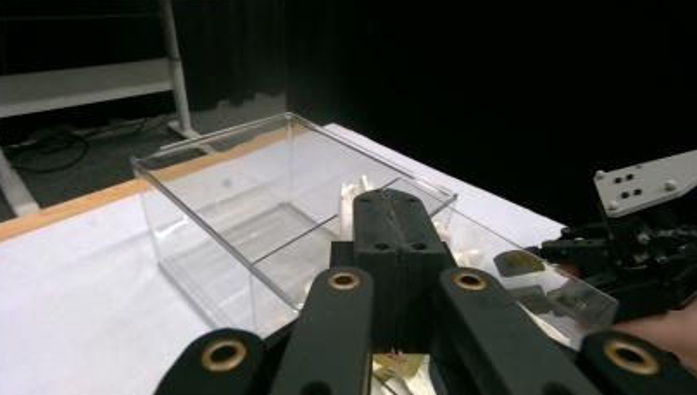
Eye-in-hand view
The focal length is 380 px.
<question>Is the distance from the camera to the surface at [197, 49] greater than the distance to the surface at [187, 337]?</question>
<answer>Yes</answer>
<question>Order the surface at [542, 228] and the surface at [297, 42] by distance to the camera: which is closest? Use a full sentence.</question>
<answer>Of the surface at [542, 228] and the surface at [297, 42], the shallower in depth is the surface at [542, 228].</answer>
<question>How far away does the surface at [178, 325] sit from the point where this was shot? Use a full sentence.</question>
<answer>The estimated depth of the surface at [178, 325] from the camera is 0.29 meters.</answer>
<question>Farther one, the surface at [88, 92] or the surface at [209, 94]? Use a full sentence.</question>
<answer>Between the surface at [88, 92] and the surface at [209, 94], the object deeper in the scene is the surface at [209, 94].</answer>
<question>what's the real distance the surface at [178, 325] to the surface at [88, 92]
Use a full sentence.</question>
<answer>The estimated distance from the surface at [88, 92] to the surface at [178, 325] is 1.69 meters.</answer>
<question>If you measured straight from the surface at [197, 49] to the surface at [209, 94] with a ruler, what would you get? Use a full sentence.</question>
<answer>As the crow flies, the surface at [197, 49] to the surface at [209, 94] is 0.26 meters.</answer>
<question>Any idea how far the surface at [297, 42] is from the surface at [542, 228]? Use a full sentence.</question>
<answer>Measured in 3D, the distance from the surface at [297, 42] to the surface at [542, 228] is 1.15 meters.</answer>
